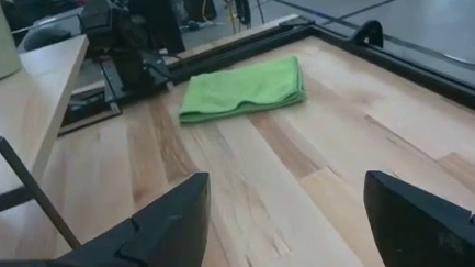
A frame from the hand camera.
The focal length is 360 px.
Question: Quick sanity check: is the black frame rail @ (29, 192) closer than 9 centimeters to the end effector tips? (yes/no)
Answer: No.

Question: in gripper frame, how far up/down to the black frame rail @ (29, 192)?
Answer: 6.2 centimeters down.

